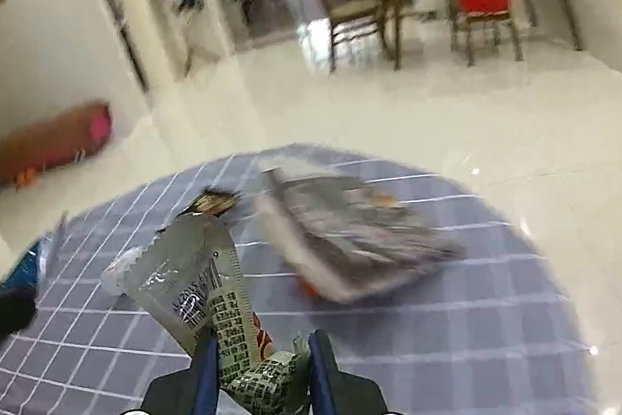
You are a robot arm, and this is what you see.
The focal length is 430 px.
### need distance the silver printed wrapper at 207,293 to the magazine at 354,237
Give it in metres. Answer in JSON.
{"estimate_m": 0.163}

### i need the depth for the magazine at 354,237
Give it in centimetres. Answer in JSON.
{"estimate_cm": 26.9}

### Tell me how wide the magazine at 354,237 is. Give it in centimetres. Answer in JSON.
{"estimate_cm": 12.3}

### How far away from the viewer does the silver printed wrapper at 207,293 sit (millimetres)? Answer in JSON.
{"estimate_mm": 125}

